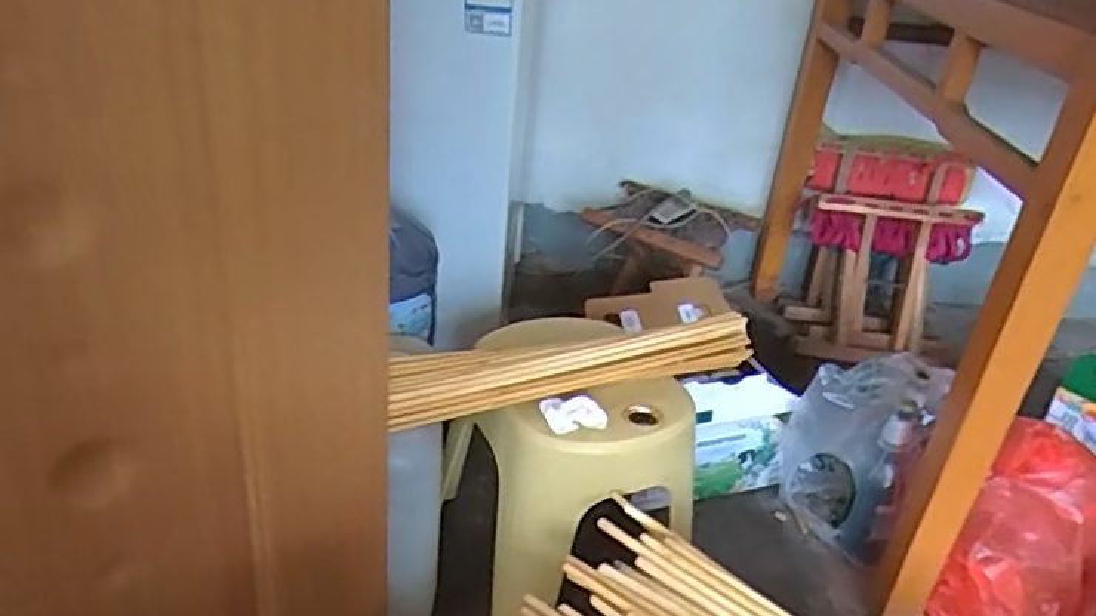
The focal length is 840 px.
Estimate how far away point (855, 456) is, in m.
1.141
